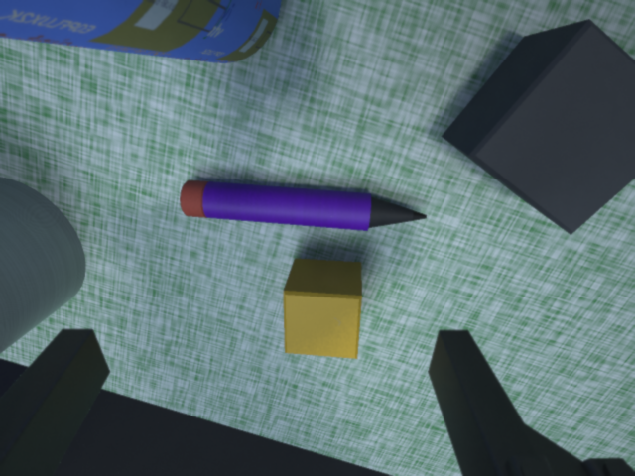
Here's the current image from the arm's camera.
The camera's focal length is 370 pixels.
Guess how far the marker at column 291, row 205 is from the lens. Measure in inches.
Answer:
Its depth is about 6.7 in.
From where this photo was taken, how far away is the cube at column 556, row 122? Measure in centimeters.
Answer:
Looks like 11.7 cm.
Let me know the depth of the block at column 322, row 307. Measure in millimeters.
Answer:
168 mm from the camera.
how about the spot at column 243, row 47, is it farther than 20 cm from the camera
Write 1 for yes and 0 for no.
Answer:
0
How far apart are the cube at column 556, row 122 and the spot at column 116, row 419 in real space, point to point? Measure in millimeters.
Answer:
Roughly 685 mm in a straight line.
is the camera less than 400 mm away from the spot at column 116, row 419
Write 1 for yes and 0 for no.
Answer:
0
